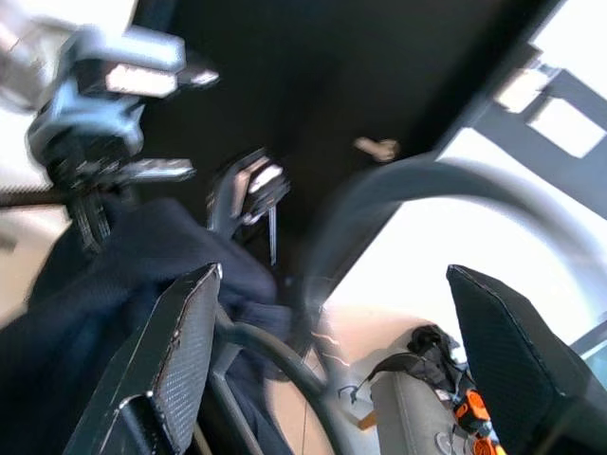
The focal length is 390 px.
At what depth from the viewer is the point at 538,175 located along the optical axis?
101.3 cm

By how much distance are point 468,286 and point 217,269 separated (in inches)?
2.67

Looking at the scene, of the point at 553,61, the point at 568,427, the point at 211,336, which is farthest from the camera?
the point at 553,61

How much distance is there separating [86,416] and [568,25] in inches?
44.72

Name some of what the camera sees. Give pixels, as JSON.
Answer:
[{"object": "grey hook", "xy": [379, 190]}]

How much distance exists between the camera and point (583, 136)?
3.151 feet

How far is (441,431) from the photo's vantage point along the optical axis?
1.002 metres

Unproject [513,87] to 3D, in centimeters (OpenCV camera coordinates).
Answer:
(50.9, -32.7, 91.6)

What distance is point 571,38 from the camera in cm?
87.6

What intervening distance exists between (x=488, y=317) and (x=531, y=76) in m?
1.023

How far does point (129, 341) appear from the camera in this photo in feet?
0.258

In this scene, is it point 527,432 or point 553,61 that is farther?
point 553,61

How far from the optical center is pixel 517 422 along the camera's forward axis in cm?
7.4

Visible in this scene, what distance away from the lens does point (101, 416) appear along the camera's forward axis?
0.065 meters

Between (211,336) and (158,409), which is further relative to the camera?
(211,336)

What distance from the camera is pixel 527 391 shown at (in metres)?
0.073

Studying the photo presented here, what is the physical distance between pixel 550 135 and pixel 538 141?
0.031m

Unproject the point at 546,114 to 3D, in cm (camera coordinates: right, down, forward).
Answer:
(60.9, -27.2, 94.6)
